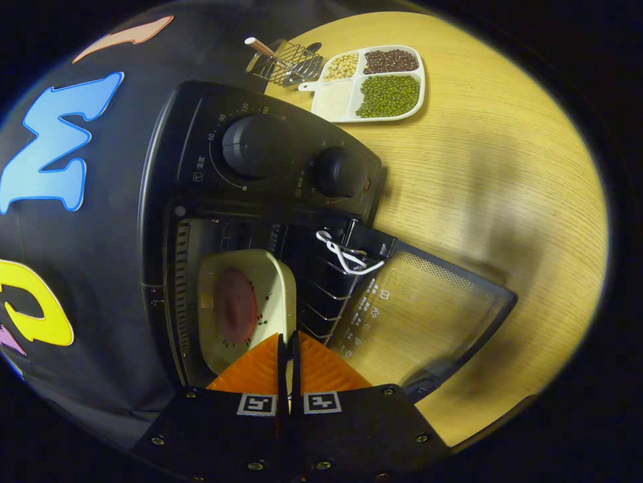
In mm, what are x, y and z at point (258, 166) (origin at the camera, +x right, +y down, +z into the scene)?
(-28, -39, 90)

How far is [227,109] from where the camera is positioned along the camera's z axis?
0.249 ft

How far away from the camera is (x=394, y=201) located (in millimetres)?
192

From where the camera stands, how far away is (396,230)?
7.52 inches

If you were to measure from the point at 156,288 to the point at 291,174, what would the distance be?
106 mm

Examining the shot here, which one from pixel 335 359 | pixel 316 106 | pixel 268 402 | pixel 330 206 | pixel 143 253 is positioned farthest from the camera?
pixel 316 106

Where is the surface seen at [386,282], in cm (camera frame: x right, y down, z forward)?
(6.2, 4.3, 19.4)

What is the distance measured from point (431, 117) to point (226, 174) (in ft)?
0.63

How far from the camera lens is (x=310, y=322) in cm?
17.5

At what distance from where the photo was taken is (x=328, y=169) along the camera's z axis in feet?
0.41

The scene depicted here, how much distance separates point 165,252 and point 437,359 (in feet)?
0.74

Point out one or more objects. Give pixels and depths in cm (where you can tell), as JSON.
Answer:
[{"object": "white cord", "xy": [343, 255]}, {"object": "black electric oven", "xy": [189, 154], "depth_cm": 7.4}, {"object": "wire rack", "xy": [290, 64]}, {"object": "cream plate", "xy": [273, 282], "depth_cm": 13.7}]

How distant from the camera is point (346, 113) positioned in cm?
20.3

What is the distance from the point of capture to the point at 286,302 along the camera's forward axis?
4.91 inches

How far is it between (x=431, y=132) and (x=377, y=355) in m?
0.25

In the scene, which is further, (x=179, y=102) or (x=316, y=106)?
(x=316, y=106)

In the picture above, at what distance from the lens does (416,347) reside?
162 mm

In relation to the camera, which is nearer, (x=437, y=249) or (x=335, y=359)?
(x=335, y=359)
